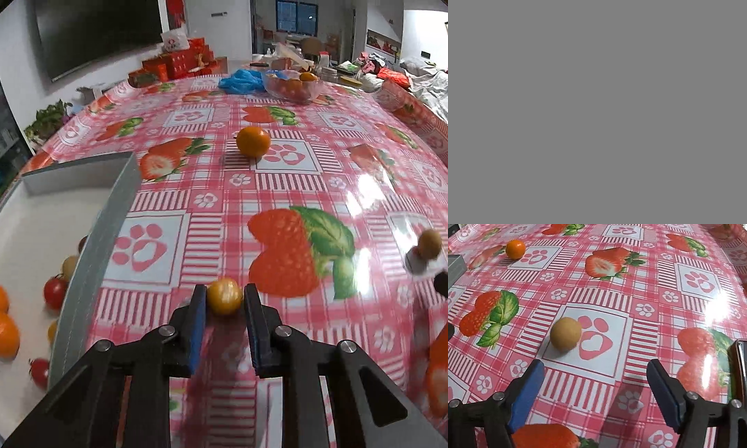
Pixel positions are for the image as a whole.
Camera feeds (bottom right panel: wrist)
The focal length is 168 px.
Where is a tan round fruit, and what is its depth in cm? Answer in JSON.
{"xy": [565, 334], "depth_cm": 12.5}
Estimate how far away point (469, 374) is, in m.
0.127
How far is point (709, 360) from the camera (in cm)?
12.8
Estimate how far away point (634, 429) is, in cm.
10.0
